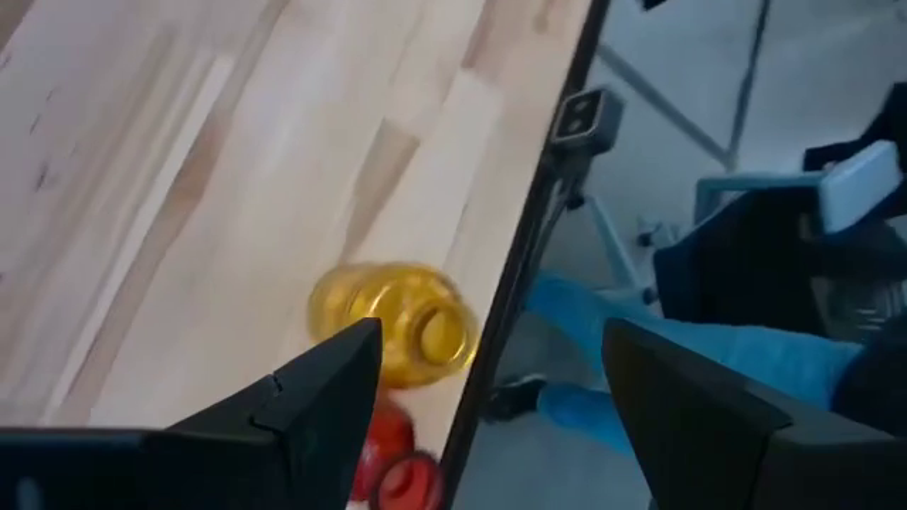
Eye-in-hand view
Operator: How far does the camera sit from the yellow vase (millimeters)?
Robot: Looks like 224 mm.
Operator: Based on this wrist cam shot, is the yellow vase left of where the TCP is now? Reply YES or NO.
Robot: YES
